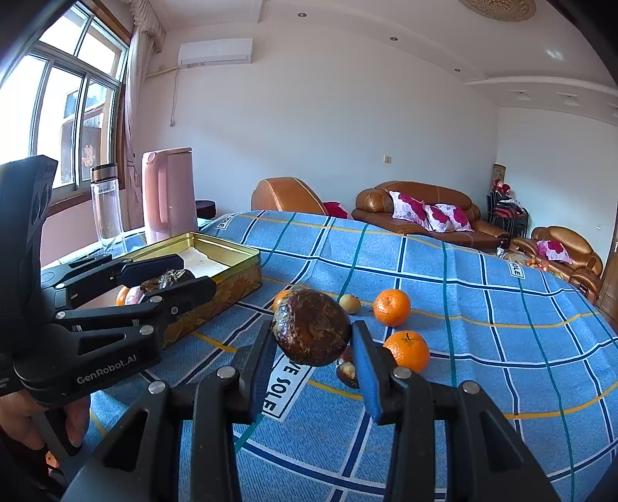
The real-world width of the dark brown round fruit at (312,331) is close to 3.8 centimeters.
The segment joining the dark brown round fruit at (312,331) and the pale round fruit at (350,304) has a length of 19.5 centimeters.
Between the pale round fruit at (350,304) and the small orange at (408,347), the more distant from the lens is the pale round fruit.
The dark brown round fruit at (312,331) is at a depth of 10.3 centimeters.
